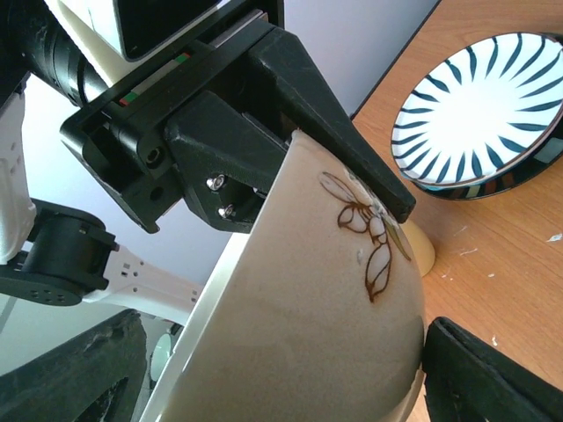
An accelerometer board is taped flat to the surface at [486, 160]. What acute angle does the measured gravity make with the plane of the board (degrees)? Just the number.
83
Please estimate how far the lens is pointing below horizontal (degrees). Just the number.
31
